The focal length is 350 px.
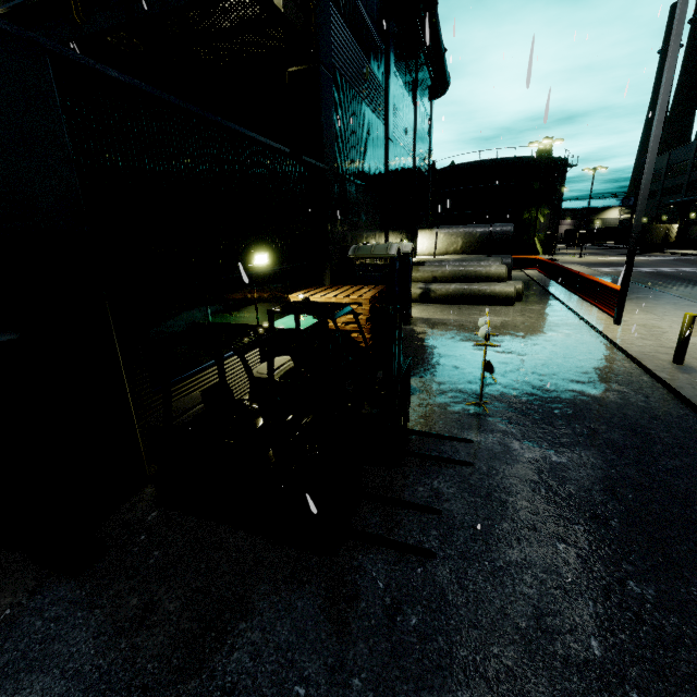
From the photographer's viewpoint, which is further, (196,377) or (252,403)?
(196,377)

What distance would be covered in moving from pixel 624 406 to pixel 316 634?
6.72 m

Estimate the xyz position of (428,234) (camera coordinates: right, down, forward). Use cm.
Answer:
(502, -713, 2184)

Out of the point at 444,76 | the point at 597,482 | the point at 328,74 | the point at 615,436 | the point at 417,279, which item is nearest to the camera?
the point at 597,482

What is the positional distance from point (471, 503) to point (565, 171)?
57.1 meters

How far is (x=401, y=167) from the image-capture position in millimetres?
20141

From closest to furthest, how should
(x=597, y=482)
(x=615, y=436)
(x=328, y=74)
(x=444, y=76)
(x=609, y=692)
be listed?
(x=609, y=692) → (x=597, y=482) → (x=615, y=436) → (x=328, y=74) → (x=444, y=76)

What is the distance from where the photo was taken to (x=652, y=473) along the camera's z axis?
4.79 m

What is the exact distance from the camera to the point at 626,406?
21.6ft

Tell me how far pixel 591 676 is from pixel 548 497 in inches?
79.1

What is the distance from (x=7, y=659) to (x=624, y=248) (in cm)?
7890

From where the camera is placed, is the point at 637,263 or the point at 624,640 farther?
the point at 637,263

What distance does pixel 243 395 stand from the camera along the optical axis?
24.0ft

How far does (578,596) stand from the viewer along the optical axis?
126 inches

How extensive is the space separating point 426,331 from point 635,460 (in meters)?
7.59

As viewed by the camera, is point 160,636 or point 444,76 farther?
point 444,76

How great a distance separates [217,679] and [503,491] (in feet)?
11.9

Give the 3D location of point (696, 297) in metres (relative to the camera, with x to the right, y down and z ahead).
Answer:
(17.08, -2.49, 17.11)

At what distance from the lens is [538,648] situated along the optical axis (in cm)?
281

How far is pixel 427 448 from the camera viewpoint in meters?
5.51

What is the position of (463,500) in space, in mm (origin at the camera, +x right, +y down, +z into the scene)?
(1451, 1919, 4402)

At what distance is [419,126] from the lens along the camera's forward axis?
82.0 feet

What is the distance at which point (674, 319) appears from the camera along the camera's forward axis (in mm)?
12148
